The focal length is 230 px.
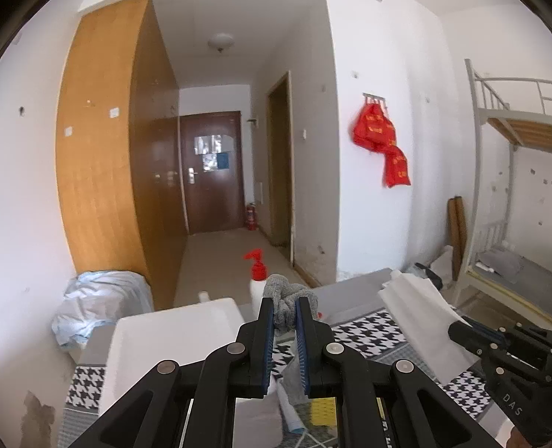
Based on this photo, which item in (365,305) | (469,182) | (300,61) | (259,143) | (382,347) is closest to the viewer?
(382,347)

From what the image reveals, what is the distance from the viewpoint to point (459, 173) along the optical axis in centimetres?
176.0

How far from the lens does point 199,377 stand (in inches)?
2.55

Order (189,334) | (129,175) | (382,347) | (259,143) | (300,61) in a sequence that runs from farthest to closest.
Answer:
(259,143) > (300,61) > (129,175) > (382,347) > (189,334)

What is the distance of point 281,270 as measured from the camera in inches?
93.20

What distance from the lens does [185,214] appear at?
11.928 ft

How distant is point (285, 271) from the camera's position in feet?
7.612

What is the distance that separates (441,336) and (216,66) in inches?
136.70

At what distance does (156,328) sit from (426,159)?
2077 millimetres

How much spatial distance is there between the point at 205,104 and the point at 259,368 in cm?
402.6

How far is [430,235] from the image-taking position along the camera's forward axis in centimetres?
180.5

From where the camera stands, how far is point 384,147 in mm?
1322

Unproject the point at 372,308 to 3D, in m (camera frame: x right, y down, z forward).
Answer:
(0.238, 0.207, 0.500)

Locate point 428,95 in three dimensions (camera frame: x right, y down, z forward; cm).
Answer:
(131.9, -118.6, 145.0)

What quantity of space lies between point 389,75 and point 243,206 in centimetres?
307.9

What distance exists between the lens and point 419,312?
0.160 m

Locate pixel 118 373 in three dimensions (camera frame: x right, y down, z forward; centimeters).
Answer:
(-17.1, 15.2, 15.8)

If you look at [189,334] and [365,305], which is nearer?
[189,334]

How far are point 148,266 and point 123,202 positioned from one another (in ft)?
1.468

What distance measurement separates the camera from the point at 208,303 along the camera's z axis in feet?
0.983

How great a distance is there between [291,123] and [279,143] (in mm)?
698

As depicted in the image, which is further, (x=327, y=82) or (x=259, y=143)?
(x=259, y=143)

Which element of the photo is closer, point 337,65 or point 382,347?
point 382,347
